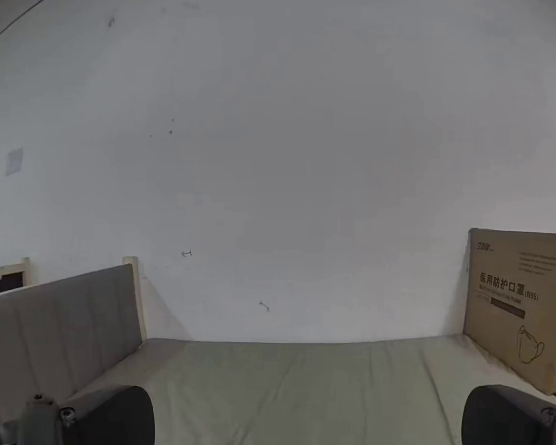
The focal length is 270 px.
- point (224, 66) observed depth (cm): 114.2
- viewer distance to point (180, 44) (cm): 117.3
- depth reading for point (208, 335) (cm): 111.7
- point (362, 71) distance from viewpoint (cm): 107.2
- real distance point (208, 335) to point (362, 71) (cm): 134.8
